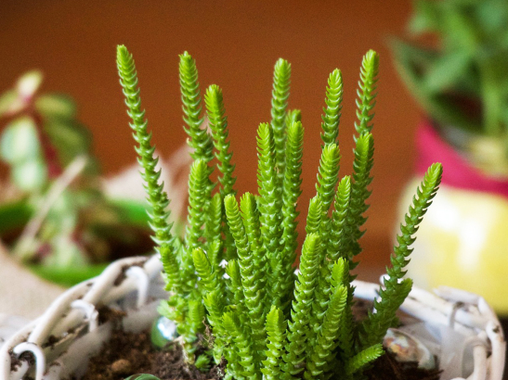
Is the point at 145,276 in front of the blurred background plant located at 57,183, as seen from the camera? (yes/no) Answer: Yes
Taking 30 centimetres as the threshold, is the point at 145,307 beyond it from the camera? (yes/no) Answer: Yes
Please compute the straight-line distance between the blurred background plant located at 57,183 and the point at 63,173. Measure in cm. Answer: That's roughly 0.7 centimetres.
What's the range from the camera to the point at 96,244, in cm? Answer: 54.9 centimetres or so.
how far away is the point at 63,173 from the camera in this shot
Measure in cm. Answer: 54.5 centimetres.
